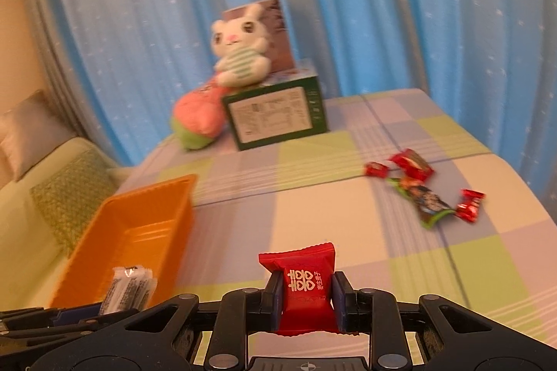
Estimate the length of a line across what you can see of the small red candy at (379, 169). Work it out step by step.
Actual size ≈ 3.9 cm
Opposite edges: (364, 167), (389, 171)
Size in pixels = √((389 − 364)² + (171 − 167)²) = 25 px
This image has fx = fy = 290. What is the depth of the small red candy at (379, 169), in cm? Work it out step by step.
Depth = focal length × actual size / size in pixels = 290 × 3.9 / 25 = 45.2 cm
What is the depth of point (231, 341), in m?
0.065
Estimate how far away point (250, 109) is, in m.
0.565
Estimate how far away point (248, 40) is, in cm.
51.6
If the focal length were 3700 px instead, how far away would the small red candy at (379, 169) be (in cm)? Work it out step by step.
Depth = focal length × actual size / size in pixels = 3700 × 3.9 / 25 = 577.2 cm
